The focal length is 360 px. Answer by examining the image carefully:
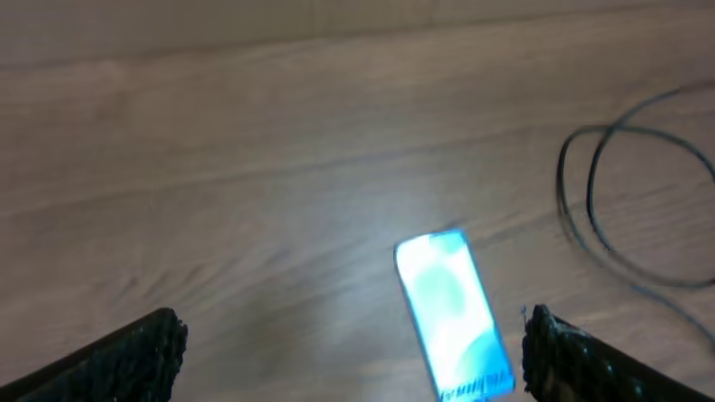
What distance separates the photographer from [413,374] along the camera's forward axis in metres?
0.34

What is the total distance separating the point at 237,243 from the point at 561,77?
44.0 cm

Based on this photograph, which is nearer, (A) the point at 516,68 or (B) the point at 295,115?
(B) the point at 295,115

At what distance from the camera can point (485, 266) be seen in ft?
1.24

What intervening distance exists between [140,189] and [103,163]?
51 millimetres

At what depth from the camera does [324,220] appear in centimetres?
38.0

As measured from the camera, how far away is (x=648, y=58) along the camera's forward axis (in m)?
0.48

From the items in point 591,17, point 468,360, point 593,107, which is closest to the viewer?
point 468,360

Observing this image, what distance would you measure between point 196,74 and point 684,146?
1.952 ft

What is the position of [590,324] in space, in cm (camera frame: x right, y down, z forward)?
(23.7, 12.5, 36.8)

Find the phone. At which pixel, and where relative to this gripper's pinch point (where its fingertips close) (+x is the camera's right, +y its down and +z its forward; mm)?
(453, 315), offset (93, 77, 257)

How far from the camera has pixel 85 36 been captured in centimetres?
38.8

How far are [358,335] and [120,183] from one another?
0.951 feet

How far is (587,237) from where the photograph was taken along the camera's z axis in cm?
39.5

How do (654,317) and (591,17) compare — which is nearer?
(654,317)

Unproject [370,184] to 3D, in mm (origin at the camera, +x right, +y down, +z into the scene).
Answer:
(13, -19, 396)

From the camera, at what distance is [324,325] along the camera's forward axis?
349 millimetres

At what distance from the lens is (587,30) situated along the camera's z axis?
0.48m
